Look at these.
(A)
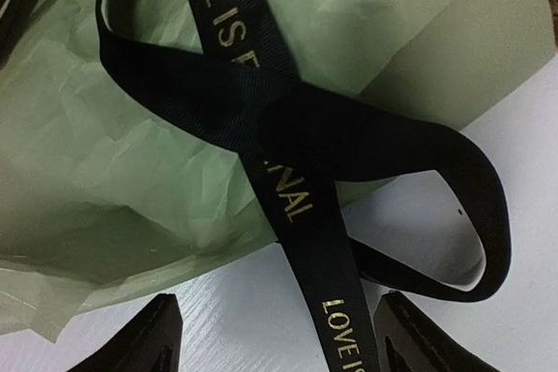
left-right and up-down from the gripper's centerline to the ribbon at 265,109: 0.006 m to the left and 0.056 m up
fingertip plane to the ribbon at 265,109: 0.028 m
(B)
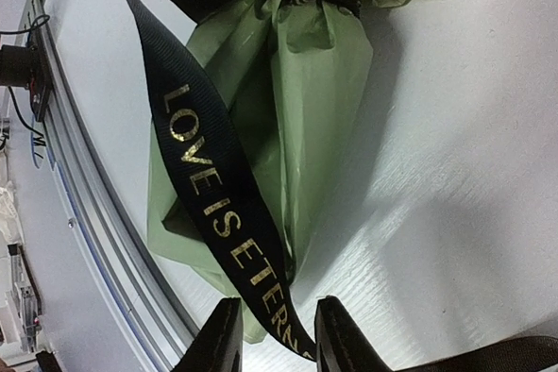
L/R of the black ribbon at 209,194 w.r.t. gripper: Left
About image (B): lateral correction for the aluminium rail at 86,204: Left
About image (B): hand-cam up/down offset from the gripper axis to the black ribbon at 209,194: 0.035 m up
